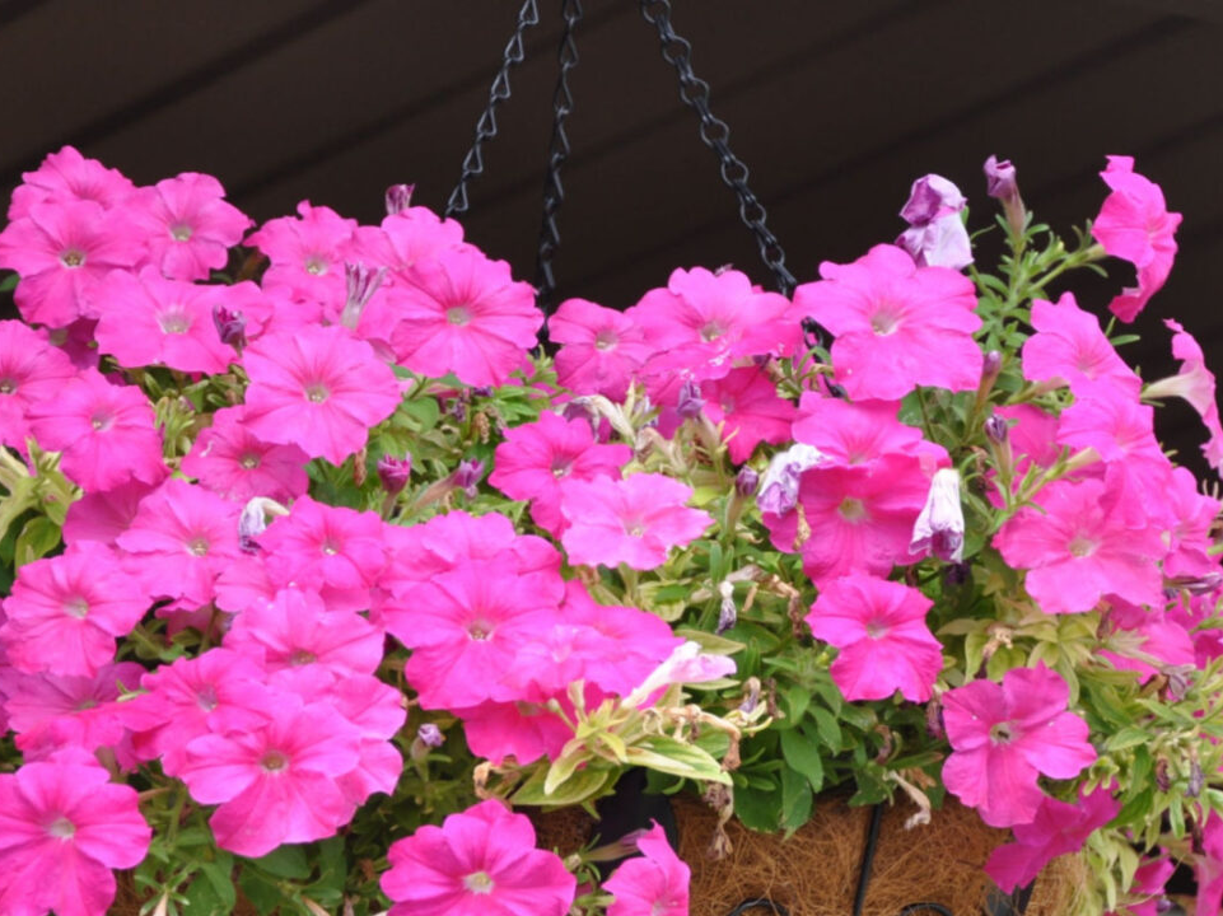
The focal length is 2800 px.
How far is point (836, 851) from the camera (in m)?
1.05
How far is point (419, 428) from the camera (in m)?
1.09
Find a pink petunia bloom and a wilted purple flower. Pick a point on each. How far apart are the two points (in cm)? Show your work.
Pink petunia bloom: pixel (476, 892), depth ≈ 94.1 cm
Wilted purple flower: pixel (941, 519), depth ≈ 98.9 cm
Gap in the image plane ≈ 20.7 cm
Depth gap = 98.9 - 94.1 = 4.8 cm
Straight-line distance = √(gap in the image plane² + depth gap²) = √(20.7² + 4.8²) = 21.2 cm
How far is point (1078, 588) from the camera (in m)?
1.01
